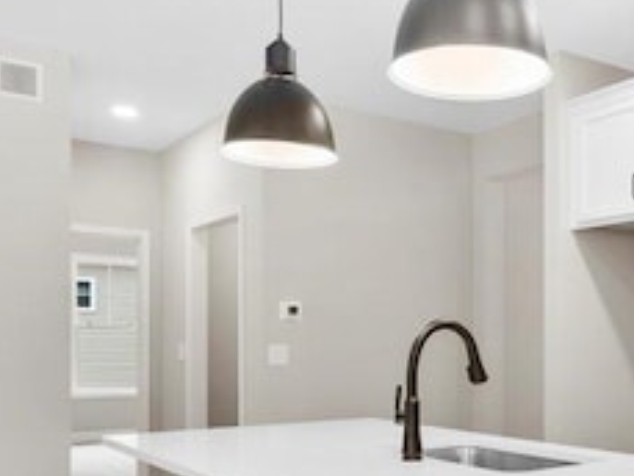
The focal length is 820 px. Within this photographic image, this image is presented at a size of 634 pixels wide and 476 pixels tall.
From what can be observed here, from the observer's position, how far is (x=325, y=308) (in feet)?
17.8

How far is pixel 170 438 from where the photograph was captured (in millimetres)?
2880

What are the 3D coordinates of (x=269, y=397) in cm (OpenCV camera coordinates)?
(-26, 101, 525)

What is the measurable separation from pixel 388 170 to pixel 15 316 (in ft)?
7.97

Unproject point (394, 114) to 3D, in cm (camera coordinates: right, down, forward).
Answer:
(56, -81, 566)

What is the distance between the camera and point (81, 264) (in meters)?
11.0

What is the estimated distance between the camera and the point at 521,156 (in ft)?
17.9

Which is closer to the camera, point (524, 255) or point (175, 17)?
point (175, 17)

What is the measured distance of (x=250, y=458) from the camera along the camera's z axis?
237cm

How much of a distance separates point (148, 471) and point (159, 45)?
3.50 m

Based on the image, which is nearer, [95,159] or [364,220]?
[364,220]

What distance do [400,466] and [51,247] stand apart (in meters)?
3.02

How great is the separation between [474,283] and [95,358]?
21.2 ft

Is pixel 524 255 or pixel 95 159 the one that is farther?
pixel 95 159

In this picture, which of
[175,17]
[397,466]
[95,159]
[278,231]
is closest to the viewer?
[397,466]

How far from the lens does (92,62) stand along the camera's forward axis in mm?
5003

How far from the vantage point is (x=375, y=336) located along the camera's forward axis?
5.54 m

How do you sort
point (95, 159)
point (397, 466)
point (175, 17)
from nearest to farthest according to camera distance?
point (397, 466) < point (175, 17) < point (95, 159)

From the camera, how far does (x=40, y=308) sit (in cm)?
465

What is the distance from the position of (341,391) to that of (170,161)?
2489 mm

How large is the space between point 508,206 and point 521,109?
0.76m

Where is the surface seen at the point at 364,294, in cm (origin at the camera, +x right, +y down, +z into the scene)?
(34, 39, 555)

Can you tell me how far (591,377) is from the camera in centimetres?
413
